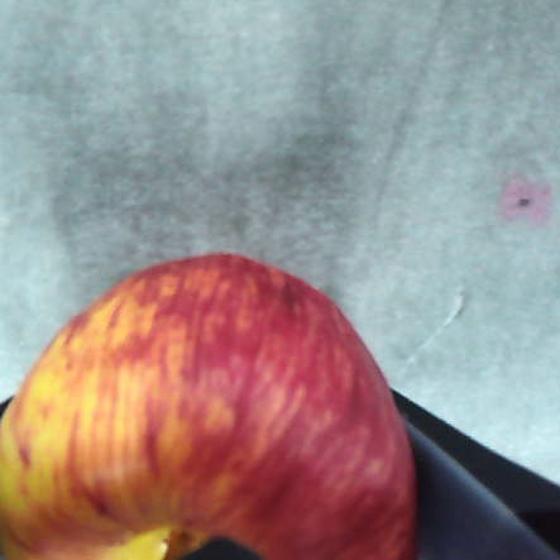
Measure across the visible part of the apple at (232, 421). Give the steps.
True span ≈ 6.0 cm
Edge pixels: (0, 421), (402, 421)
Span in the image = 402 − 0 = 402 px
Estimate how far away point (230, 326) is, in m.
0.079
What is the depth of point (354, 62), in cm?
12.0
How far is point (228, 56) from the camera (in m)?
0.122
